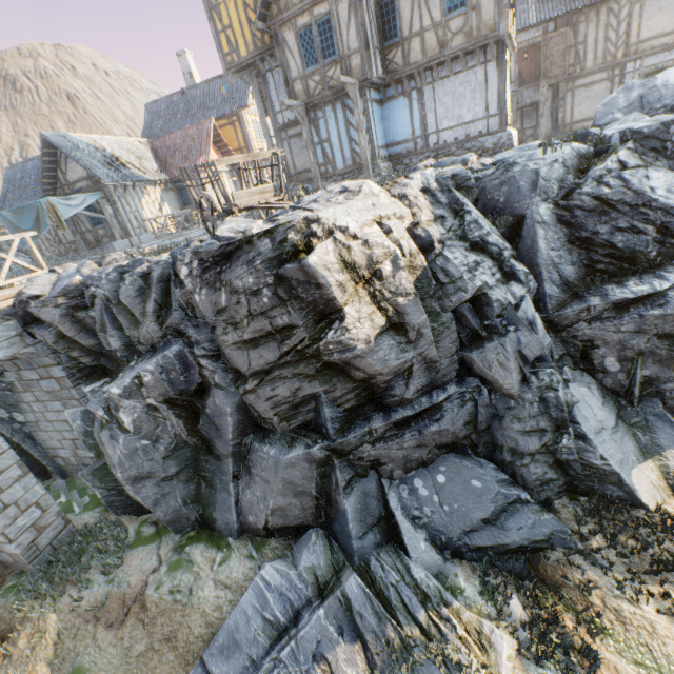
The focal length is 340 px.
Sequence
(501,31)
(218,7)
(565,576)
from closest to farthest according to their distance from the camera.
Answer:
1. (565,576)
2. (501,31)
3. (218,7)

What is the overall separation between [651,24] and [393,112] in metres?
14.8

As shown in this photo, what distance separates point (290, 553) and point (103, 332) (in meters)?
6.84

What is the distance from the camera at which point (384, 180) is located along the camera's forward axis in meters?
10.4

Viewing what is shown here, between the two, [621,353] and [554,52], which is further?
[554,52]

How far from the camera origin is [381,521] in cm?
777

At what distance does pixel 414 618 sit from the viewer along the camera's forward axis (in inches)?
249

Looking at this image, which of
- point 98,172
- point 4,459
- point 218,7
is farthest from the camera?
point 98,172

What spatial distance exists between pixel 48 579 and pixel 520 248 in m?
13.9

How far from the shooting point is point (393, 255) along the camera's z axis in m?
6.53

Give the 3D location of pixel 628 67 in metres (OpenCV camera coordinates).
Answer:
(15.57, -14.38, 18.02)

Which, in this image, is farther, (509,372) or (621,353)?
(621,353)

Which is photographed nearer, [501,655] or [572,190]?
[501,655]

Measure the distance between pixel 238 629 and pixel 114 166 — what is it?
913 inches

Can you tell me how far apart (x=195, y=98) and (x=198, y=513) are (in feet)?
99.7

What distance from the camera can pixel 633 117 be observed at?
34.3 ft

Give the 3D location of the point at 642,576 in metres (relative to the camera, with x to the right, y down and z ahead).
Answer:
(6.02, 4.72, 6.64)

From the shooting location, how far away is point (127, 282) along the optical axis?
7.16 meters

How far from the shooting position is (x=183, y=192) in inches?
915

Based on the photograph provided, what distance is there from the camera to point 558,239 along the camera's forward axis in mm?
8664

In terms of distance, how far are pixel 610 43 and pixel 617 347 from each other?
20.0 metres

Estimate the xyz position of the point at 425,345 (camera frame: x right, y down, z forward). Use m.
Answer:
(1.94, 0.19, 7.34)

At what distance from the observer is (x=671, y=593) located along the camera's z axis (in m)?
6.39
